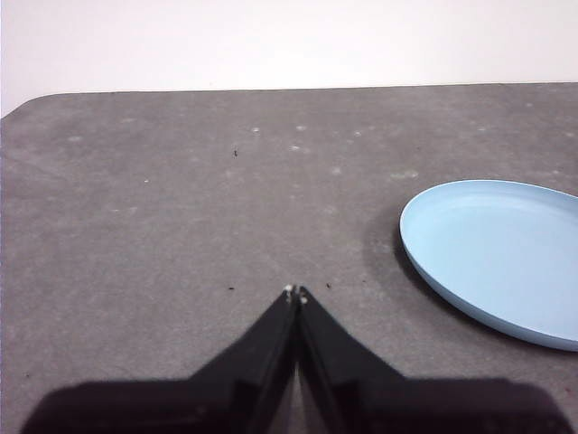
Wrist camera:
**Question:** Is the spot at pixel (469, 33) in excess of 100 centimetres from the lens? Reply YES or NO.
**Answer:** NO.

